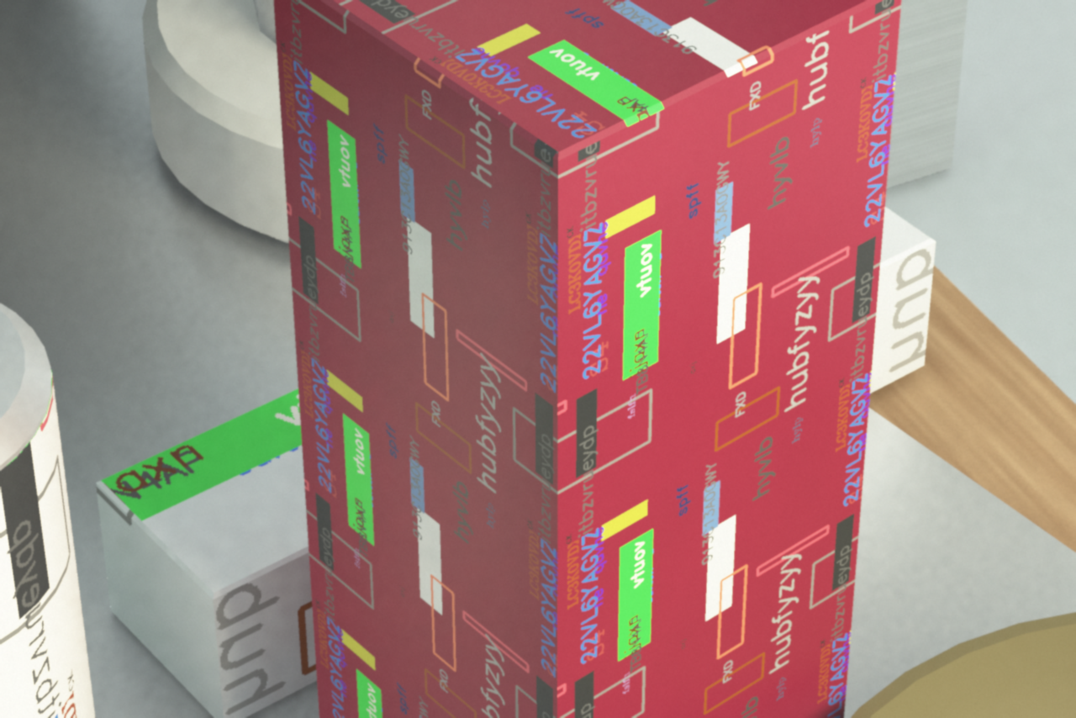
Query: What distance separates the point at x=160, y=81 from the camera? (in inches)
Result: 30.7
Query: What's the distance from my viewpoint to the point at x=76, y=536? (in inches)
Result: 27.4
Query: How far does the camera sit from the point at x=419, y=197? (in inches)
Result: 19.8
